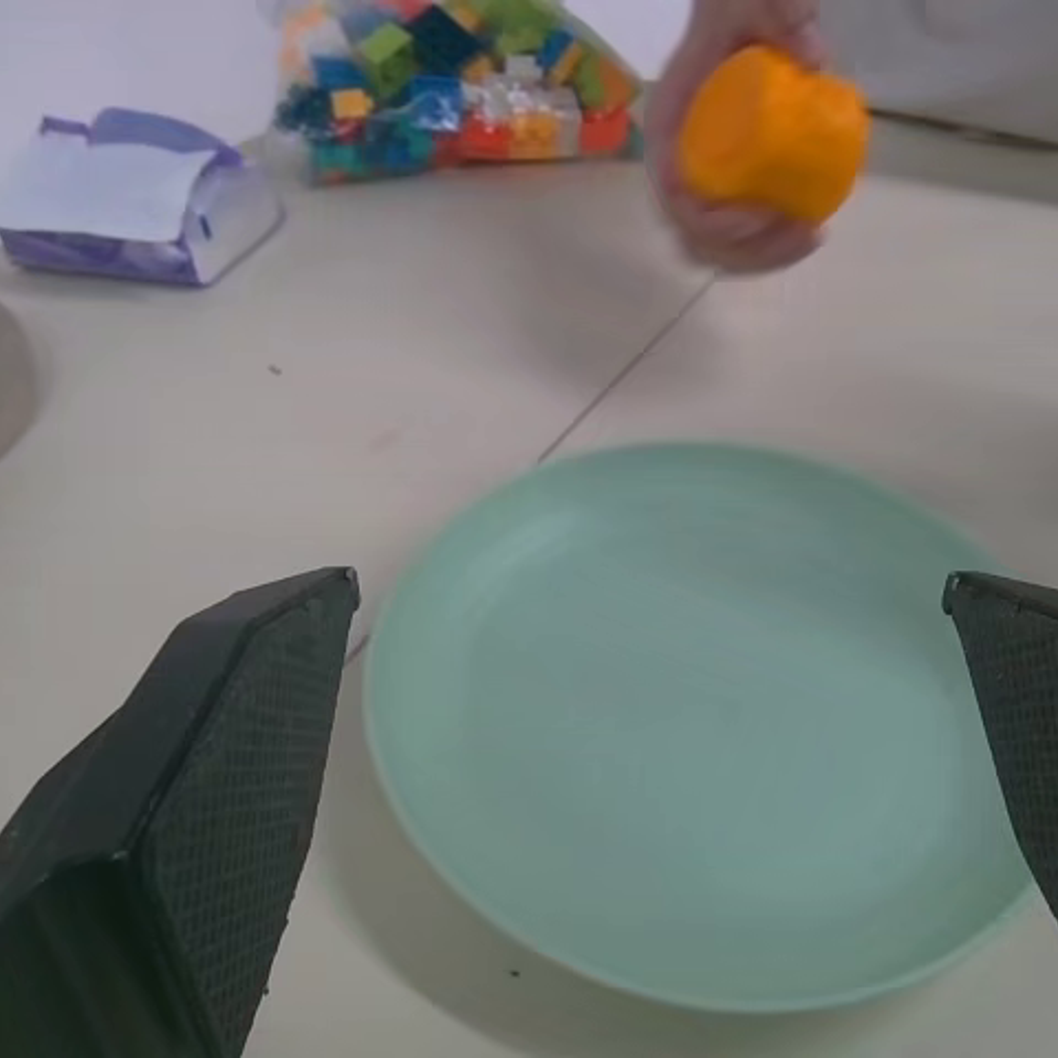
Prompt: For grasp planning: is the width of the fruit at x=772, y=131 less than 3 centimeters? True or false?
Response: false

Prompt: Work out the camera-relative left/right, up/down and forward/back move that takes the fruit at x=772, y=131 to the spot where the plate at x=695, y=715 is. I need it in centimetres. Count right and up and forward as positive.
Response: -3.8, -20.4, -6.5

